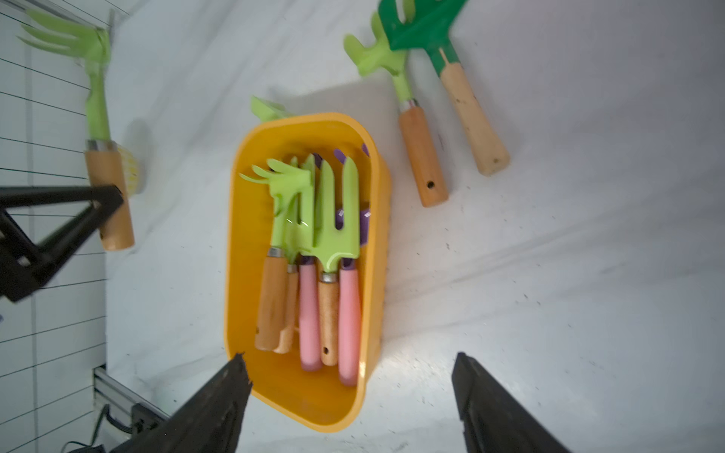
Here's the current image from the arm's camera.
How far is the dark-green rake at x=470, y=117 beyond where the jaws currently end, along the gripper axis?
15.2 centimeters
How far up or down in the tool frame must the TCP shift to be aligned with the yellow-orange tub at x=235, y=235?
Down: 3.7 centimeters
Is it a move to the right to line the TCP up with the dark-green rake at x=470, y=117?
Yes
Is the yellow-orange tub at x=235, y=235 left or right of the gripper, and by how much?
Left: 12.5 centimeters
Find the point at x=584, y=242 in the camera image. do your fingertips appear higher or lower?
Lower
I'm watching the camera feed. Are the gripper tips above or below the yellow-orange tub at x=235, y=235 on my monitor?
Below
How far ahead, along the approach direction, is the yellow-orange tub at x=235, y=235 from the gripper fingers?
16.8 centimeters
